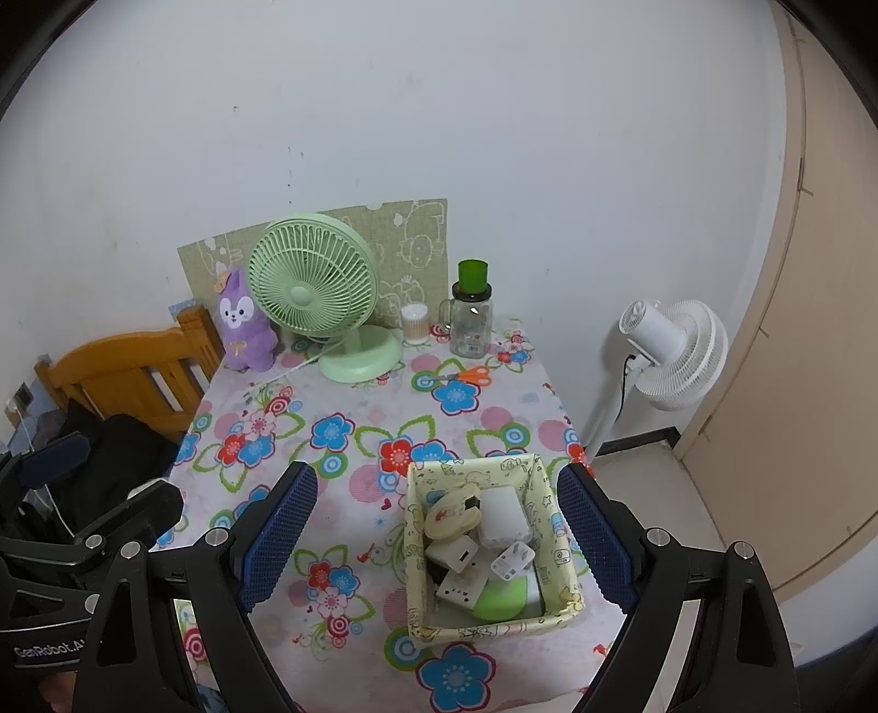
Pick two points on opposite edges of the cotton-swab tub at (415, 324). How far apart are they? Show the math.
Real span ≈ 8.7 cm
Edge pixels: (413, 303), (416, 344)
Span in the image = √((416 - 413)² + (344 - 303)²) = 41 px
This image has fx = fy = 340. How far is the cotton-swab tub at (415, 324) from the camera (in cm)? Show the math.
Distance = focal length · real span / span in the image = 340 · 8.7 / 41 = 72.1 cm
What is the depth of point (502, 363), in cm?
64.8
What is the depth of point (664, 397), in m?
0.644
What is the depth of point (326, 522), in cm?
41.0
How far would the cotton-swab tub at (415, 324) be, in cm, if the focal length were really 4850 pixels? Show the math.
Distance = focal length · real span / span in the image = 4850 · 8.7 / 41 = 1029.1 cm
